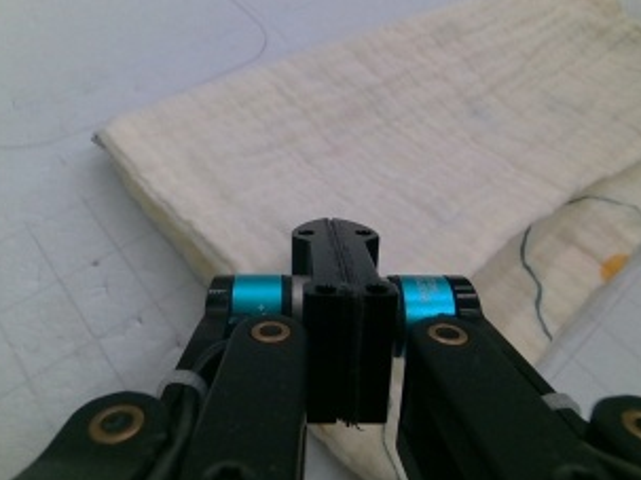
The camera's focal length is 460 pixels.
1. How far does the spot at pixel (204, 339) sit from the flat cloth at pixel (472, 142)?
Approx. 17.3 centimeters.
2. the depth at the flat cloth at pixel (472, 142)?
Approx. 21.3 centimeters.
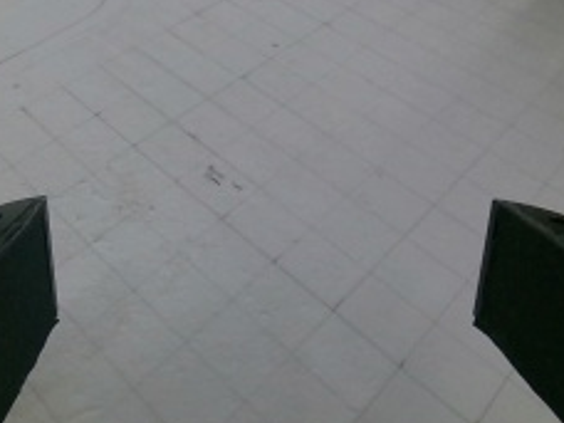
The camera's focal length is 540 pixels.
3. How far does the gridded white mat at pixel (221, 100) sit from the spot at pixel (515, 169)?
Approx. 11.9 centimeters.
4. the depth at the spot at pixel (315, 315)?
Approx. 16.9 centimeters.
